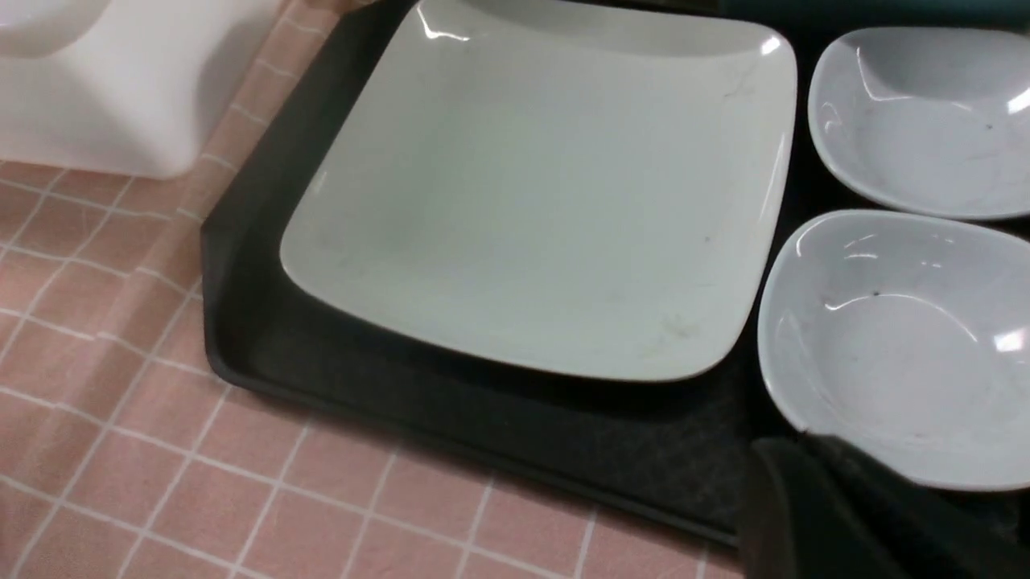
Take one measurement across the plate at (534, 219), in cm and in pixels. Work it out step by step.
True span ≈ 24.9 cm
Edge pixels: (334, 143), (776, 219)
Span in the image = √((776 − 334)² + (219 − 143)²) = 448 px
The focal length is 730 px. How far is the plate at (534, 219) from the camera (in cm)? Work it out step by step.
Distance = focal length × true span / span in the image = 730 × 24.9 / 448 = 40.6 cm
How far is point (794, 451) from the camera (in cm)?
10.2
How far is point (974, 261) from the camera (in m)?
0.349
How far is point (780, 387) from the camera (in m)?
0.321
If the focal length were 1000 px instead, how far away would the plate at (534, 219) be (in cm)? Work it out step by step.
Distance = focal length × true span / span in the image = 1000 × 24.9 / 448 = 55.6 cm
